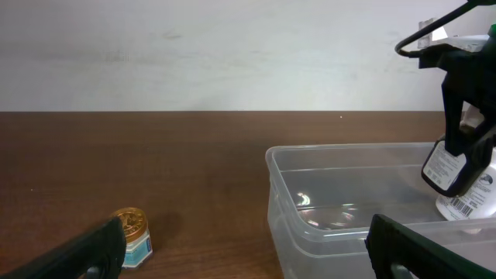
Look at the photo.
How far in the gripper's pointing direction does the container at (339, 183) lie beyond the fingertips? 20 cm
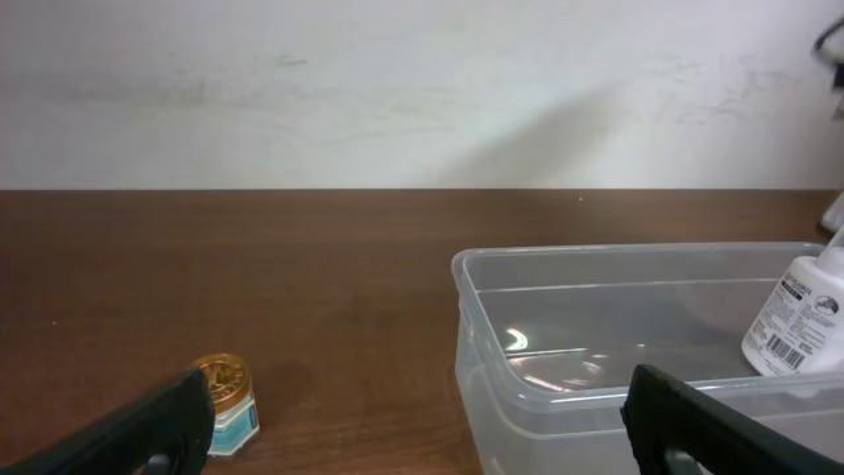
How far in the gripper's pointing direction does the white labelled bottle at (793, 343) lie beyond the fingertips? 18 cm
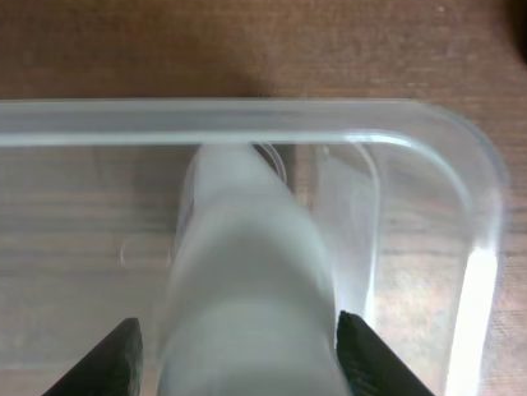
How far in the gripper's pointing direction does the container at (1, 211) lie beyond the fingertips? 8 cm
